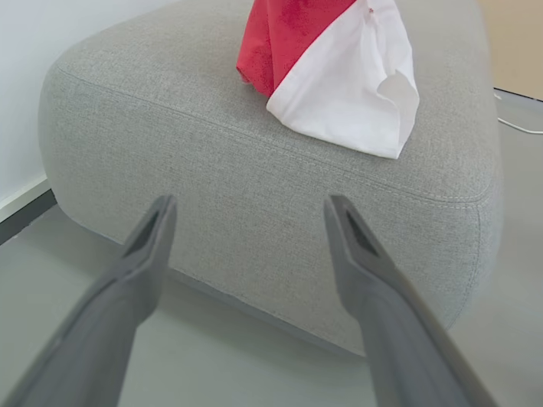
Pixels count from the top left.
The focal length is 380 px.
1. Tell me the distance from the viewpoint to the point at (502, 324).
632 millimeters
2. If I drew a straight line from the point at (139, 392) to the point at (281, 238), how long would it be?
282 millimeters
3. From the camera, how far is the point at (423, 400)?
75 millimeters
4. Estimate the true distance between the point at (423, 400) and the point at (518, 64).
1541 millimeters
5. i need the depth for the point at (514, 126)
1143 millimeters
